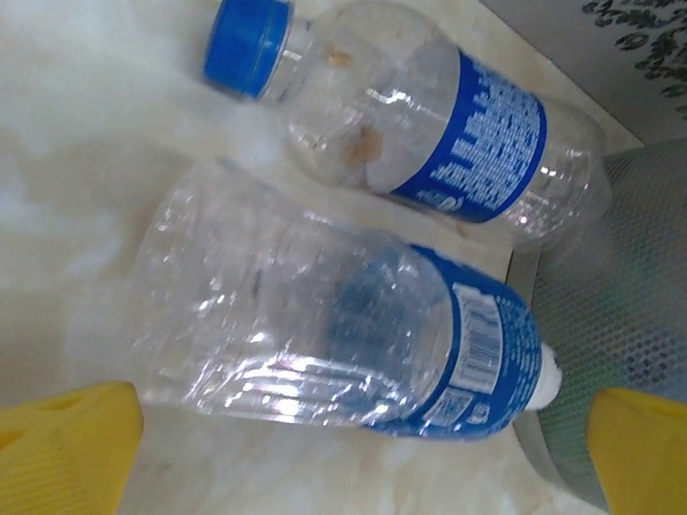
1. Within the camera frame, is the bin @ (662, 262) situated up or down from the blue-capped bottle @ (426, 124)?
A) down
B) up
A
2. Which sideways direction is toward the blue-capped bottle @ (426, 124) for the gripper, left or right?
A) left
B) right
B
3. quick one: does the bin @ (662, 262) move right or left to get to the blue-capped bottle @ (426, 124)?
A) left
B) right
A
